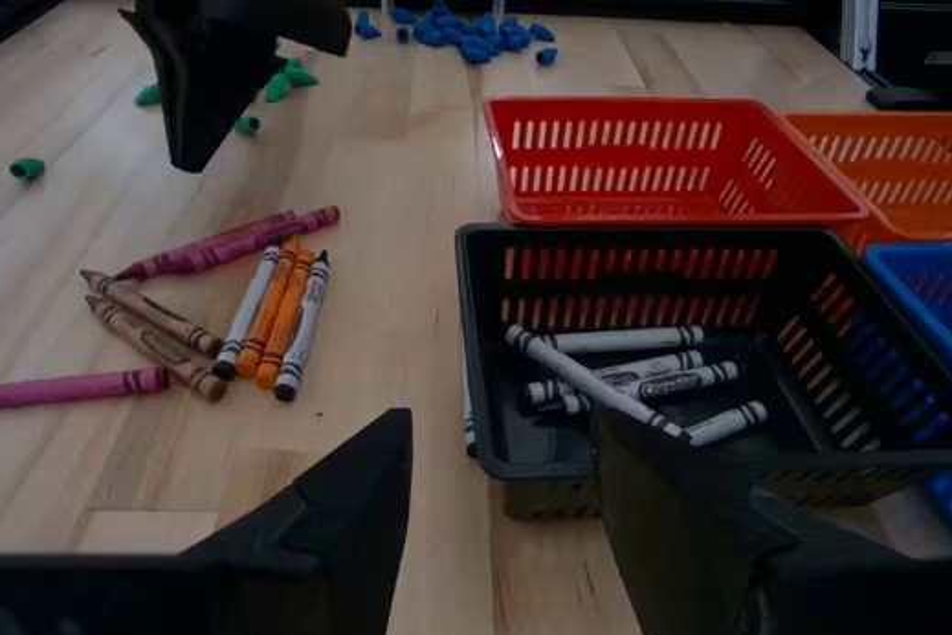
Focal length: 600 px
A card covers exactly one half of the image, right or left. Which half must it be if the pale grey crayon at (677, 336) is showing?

left

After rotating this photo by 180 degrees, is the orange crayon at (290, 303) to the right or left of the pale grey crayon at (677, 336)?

right

